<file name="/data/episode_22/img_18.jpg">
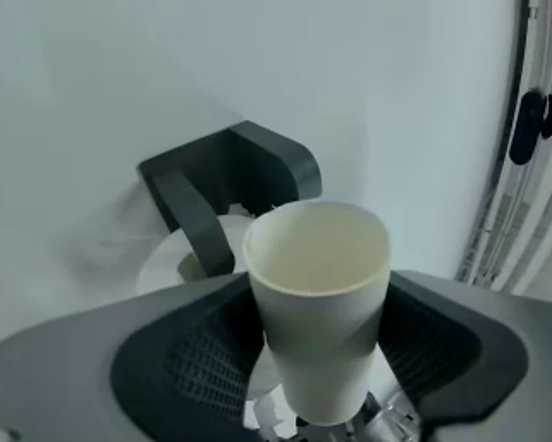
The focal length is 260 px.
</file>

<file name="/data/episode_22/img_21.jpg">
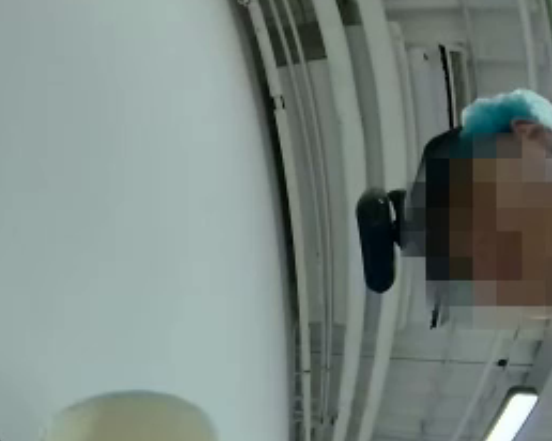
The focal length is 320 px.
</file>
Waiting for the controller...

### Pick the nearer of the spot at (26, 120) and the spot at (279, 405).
the spot at (26, 120)

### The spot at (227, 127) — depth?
99.5 centimeters

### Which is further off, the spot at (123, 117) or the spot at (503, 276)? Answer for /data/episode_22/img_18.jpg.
the spot at (503, 276)

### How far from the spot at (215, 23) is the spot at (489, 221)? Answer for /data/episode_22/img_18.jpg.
206.5 centimeters

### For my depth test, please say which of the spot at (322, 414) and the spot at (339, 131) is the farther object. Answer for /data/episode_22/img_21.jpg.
the spot at (322, 414)

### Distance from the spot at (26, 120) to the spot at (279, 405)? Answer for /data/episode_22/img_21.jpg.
178.2 centimeters

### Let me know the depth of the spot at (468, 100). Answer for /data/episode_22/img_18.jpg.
58.6 centimeters

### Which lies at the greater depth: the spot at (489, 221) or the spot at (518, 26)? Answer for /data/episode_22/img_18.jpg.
the spot at (489, 221)

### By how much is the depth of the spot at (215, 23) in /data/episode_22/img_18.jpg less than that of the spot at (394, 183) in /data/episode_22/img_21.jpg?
142.6 centimeters

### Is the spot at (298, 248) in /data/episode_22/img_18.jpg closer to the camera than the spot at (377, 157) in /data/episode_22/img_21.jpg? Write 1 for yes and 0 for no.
1

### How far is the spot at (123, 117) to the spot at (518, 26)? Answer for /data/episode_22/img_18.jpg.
177.6 centimeters

